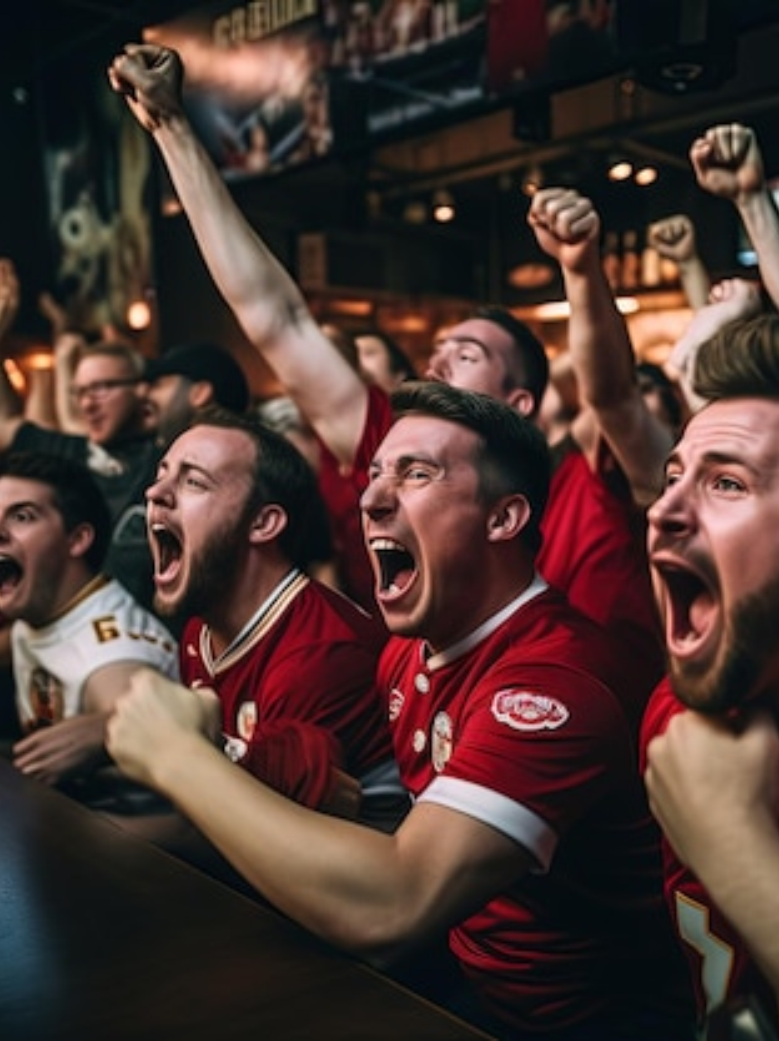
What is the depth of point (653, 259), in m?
7.422
